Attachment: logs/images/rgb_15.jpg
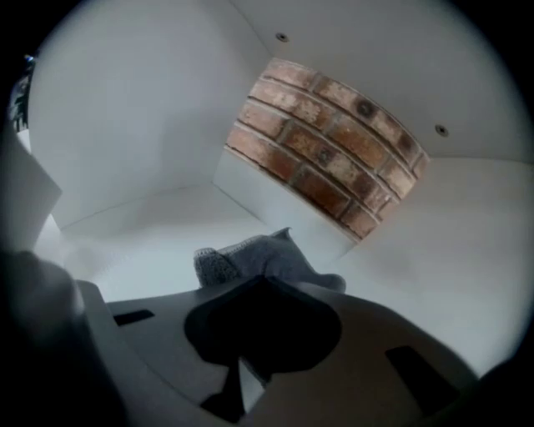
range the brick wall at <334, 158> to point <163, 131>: 25.7cm
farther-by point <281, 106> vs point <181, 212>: 6.8cm
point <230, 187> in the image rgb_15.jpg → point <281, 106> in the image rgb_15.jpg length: 19.2cm
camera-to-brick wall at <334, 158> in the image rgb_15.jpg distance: 20.8cm
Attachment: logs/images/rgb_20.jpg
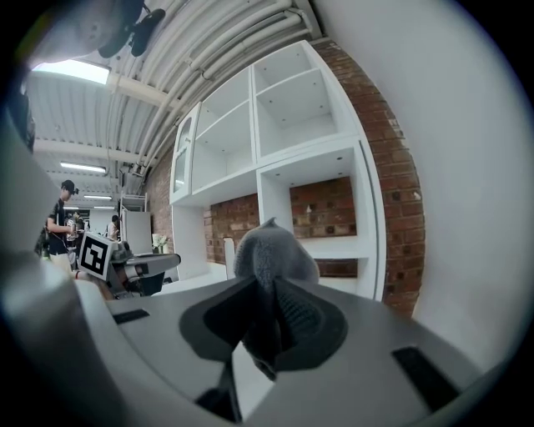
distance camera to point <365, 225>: 25.2cm
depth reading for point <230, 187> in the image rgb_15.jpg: 21.0cm
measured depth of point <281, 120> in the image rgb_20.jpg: 54.3cm
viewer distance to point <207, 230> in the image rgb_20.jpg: 100.9cm
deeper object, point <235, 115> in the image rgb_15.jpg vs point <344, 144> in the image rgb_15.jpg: point <344, 144> in the image rgb_15.jpg
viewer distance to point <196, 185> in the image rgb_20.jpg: 60.2cm
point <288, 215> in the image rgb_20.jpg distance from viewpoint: 51.1cm
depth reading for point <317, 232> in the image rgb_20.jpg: 57.8cm
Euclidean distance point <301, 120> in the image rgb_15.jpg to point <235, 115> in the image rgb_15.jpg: 12.5cm
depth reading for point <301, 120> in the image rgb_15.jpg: 20.4cm
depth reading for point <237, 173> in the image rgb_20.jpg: 41.9cm
